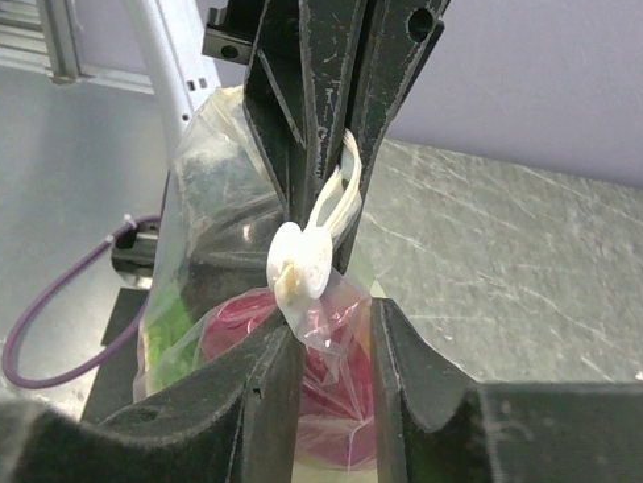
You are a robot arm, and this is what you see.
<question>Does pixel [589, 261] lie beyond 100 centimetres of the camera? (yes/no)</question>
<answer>no</answer>
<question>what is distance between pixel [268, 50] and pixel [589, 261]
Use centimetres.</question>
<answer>63.8</answer>
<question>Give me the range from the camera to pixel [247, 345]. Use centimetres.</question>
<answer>10.9</answer>
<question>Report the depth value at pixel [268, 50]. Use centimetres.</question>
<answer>19.2</answer>
